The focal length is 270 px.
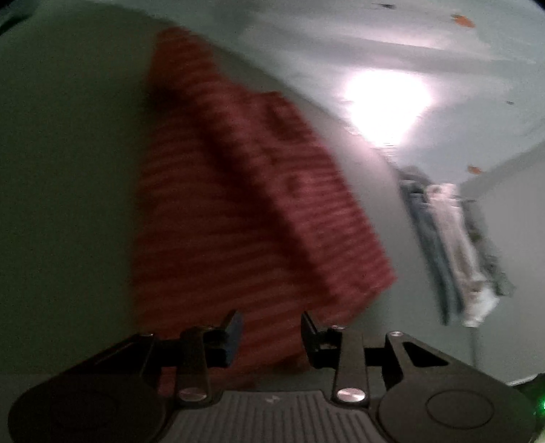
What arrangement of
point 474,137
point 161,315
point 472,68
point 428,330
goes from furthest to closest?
point 474,137 > point 472,68 > point 428,330 > point 161,315

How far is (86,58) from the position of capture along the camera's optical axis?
0.769ft

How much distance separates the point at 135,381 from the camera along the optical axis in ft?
0.187

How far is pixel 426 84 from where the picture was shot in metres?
0.571

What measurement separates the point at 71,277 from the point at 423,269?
528mm

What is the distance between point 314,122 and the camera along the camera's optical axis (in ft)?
1.495

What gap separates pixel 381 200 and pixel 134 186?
404mm

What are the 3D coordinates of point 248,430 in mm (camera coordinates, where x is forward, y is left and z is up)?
(44, 5, -44)

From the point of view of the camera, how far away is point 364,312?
30.6 centimetres

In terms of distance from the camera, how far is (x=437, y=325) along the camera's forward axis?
40.6 cm

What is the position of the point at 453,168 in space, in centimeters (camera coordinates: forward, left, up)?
(77.3, -61.8, 19.8)

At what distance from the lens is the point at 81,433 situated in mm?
33

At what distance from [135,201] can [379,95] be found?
2.187ft

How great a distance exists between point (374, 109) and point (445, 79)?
234 millimetres

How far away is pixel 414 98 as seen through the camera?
0.614 meters

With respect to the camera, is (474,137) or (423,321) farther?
(474,137)

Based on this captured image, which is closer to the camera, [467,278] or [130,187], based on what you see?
[130,187]

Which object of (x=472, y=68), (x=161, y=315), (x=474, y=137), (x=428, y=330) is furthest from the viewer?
(x=474, y=137)

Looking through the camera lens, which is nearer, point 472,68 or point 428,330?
point 428,330

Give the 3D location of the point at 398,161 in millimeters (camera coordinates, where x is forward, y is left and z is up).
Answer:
(640, -325, 164)

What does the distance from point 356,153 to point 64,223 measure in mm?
479

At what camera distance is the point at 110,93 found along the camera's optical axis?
0.777 feet

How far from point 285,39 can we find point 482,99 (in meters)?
0.578
